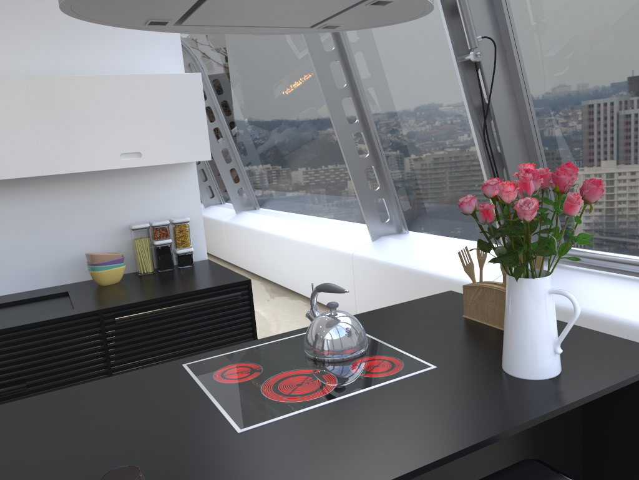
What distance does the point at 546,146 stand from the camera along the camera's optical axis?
3148mm

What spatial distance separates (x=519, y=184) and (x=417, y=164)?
286cm

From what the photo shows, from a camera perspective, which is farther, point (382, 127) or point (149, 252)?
point (382, 127)

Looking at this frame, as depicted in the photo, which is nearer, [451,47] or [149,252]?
[451,47]

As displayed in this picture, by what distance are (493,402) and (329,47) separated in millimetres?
3745

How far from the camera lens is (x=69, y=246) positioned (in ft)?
11.0

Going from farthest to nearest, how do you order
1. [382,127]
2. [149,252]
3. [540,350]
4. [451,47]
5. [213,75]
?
1. [213,75]
2. [382,127]
3. [149,252]
4. [451,47]
5. [540,350]

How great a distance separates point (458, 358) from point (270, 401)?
61 cm

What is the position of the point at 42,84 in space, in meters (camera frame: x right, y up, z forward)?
(-1.45, 0.81, 2.91)

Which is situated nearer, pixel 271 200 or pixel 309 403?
pixel 309 403

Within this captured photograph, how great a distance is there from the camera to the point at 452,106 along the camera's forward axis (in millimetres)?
3656

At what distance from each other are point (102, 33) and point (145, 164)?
2.84 feet

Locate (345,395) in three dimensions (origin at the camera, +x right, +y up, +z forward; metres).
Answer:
(0.07, -0.43, 1.54)

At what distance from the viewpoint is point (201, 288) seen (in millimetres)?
2954

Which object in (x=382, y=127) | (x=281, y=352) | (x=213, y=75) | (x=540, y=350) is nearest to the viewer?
(x=540, y=350)

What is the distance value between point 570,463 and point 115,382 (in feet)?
5.18

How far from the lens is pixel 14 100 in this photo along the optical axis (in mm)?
2854

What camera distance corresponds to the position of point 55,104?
2944 mm

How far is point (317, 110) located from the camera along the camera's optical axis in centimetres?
521

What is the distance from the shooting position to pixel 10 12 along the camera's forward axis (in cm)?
309

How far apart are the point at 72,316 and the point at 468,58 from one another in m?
2.43

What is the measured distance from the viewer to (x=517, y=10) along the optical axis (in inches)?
115

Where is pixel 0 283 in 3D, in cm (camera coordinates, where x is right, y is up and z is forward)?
(-185, -25, 322)
